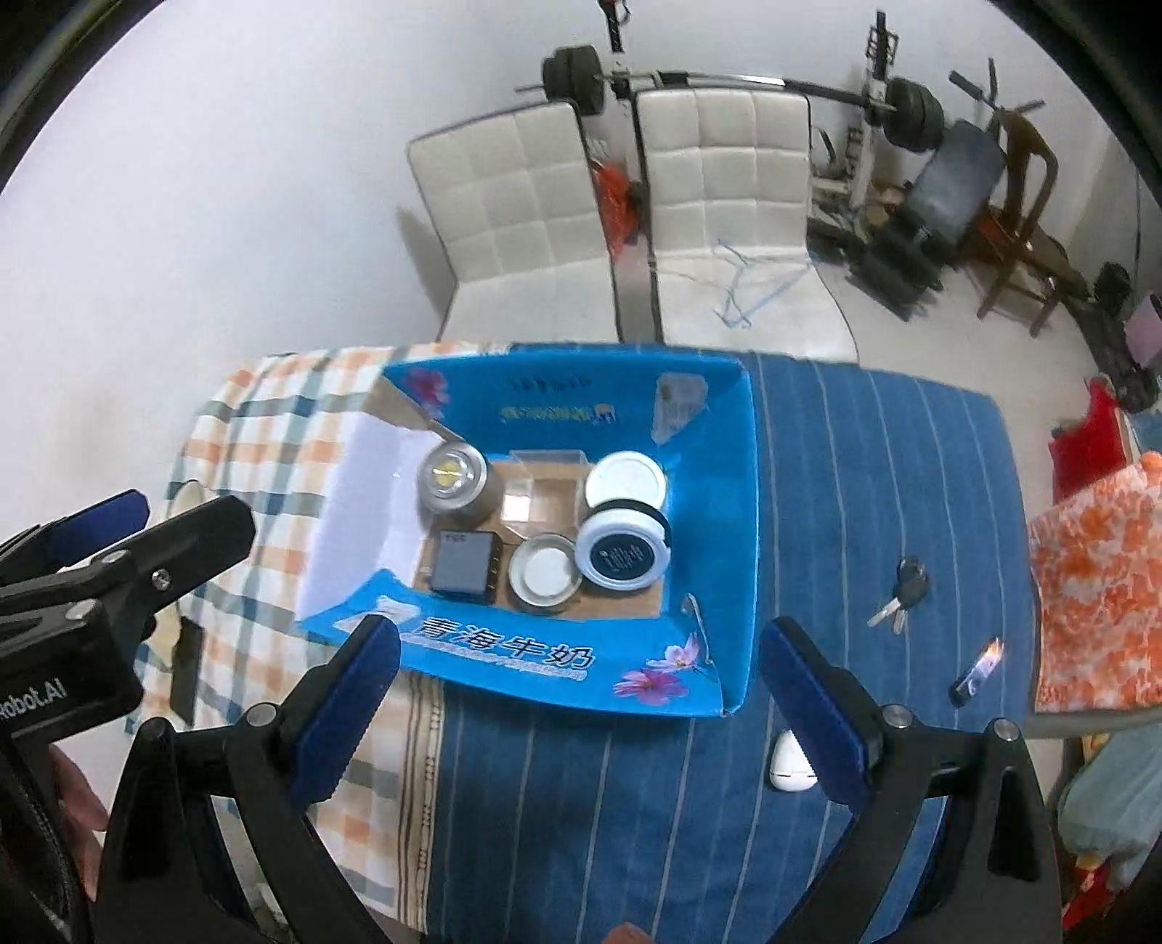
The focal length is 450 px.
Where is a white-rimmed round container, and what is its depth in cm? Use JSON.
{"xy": [542, 571], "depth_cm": 36.8}
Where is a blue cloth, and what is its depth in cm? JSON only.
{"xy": [574, 824], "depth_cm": 30.0}
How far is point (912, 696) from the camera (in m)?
0.283
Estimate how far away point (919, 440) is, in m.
0.369
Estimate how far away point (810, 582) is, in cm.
34.7
